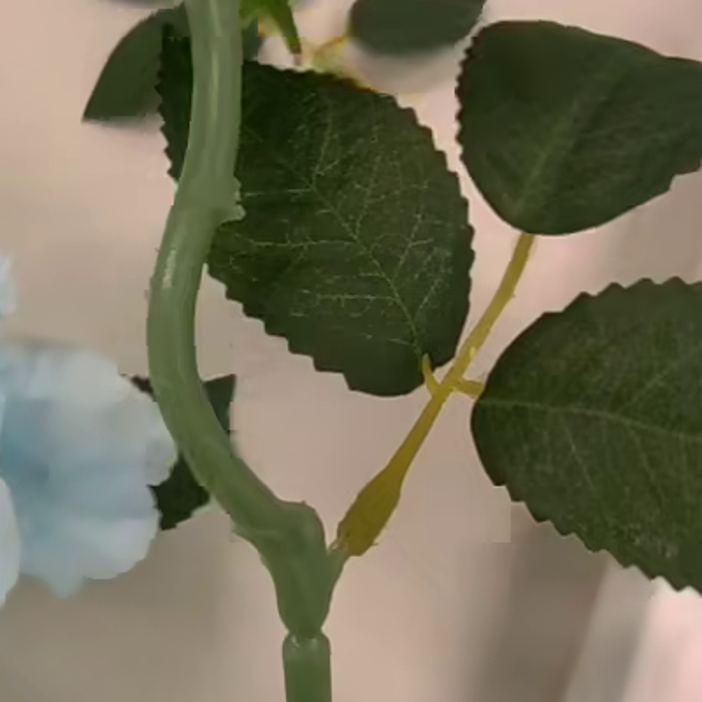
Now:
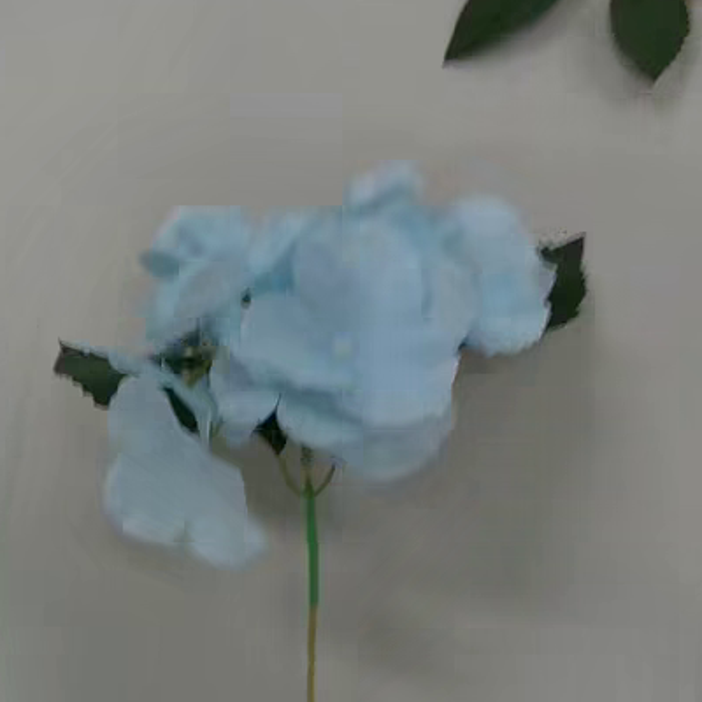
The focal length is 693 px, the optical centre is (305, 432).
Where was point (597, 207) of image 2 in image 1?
[253, 349]
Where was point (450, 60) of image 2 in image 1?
[91, 118]
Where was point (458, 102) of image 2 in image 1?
[96, 177]
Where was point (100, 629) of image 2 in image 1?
out of view
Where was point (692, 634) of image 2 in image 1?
out of view
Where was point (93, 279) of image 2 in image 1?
out of view
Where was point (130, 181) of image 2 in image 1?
out of view
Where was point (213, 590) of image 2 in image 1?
out of view
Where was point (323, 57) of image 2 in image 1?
out of view
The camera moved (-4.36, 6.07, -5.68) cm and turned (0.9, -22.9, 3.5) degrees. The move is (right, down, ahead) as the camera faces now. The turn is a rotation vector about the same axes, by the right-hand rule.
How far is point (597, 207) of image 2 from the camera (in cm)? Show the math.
In image 1: (253, 349)
Lens distortion: small
With the camera's turn undone = (253, 349) rotated by (-0.9, 22.9, -3.5) degrees = (533, 351)
Disparity in y = 351 − 207 = 144 px
Pixels from centre = 351 − 432 = -81 px
Depth = (focal length × move down − pixels from centre × move ahead) / disparity = (693 × 6.07 − (-81) × (-5.68)) / 144 = (4206.51 − 460.08) / 144 = 3746.43 / 144 = 26.0 cm
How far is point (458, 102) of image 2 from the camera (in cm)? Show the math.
In image 1: (96, 177)
Lens distortion: small
With the camera's turn undone = (96, 177) rotated by (-0.9, 22.9, -3.5) degrees = (365, 204)
Disparity in y = 204 − 102 = 102 px
Pixels from centre = 204 − 432 = -228 px
Depth = (focal length × move down − pixels from centre × move ahead) / disparity = (693 × 6.07 − (-228) × (-5.68)) / 102 = (4206.51 − 1295.04) / 102 = 2911.47 / 102 = 28.5 cm
